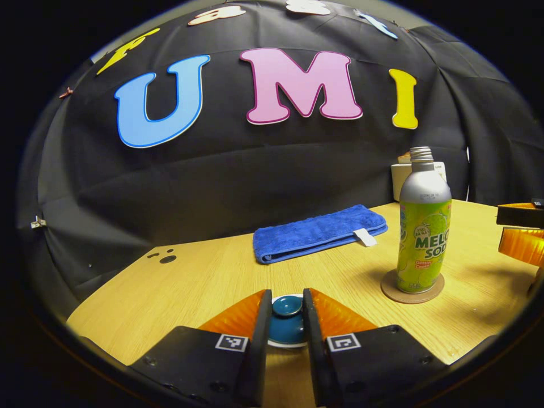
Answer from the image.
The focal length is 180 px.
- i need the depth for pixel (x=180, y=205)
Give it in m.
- Roughly 0.514 meters.
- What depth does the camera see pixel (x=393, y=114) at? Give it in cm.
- I'd say 48.6 centimeters.
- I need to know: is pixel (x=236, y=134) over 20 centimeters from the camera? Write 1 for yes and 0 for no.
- 1
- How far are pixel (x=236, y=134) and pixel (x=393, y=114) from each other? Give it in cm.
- Estimated: 56.3 centimeters.
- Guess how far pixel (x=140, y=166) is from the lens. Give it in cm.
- 44.3 centimeters from the camera.
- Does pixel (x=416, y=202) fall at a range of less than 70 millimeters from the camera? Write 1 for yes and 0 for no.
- 0
